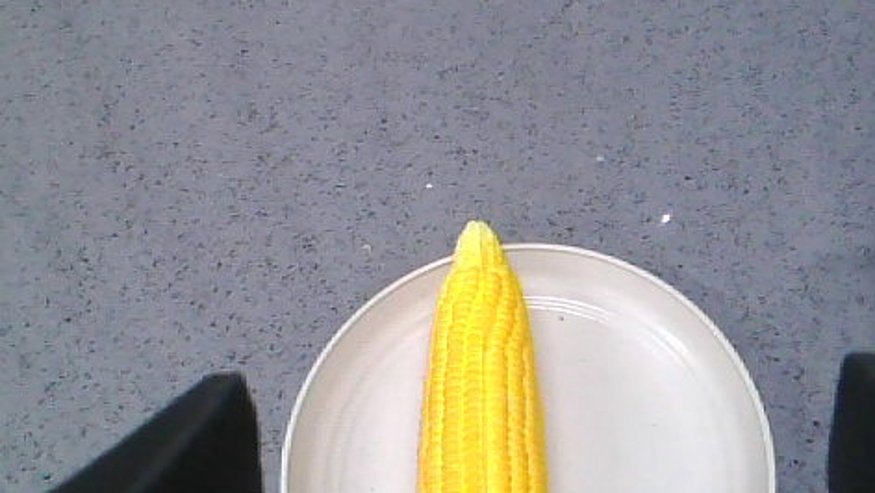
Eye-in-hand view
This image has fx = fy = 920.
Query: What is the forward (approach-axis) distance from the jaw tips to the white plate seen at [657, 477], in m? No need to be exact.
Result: Approx. 0.21 meters
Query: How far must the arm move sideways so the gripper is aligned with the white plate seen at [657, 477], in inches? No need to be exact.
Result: Right: 2 inches
